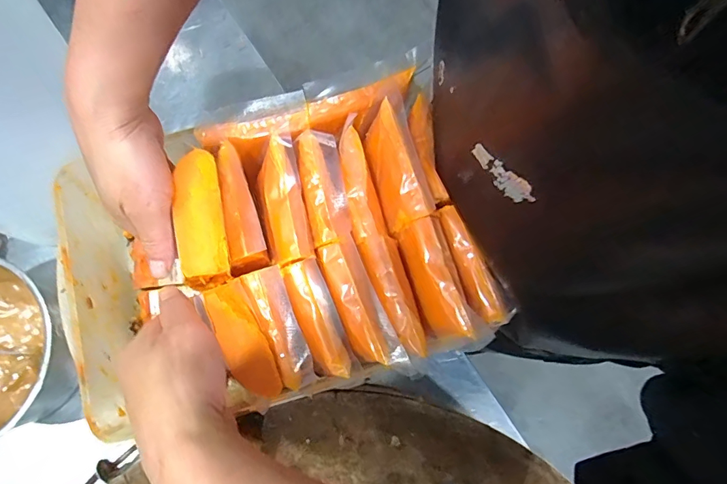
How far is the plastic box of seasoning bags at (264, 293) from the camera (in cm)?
33.4
